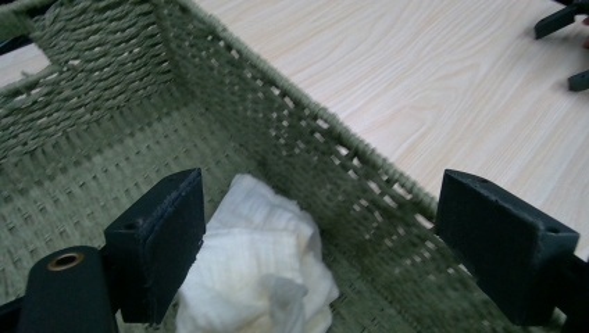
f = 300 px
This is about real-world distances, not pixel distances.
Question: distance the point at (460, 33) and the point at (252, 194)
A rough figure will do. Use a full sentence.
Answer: From the point at (460, 33) to the point at (252, 194) it is 14 inches.

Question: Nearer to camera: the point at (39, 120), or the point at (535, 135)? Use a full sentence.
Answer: In the depth comparison of the point at (39, 120) and the point at (535, 135), the closer one is the point at (39, 120).

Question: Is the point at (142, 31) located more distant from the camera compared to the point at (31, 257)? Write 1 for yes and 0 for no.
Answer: 1

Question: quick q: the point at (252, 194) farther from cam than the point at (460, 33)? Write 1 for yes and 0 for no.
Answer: 0

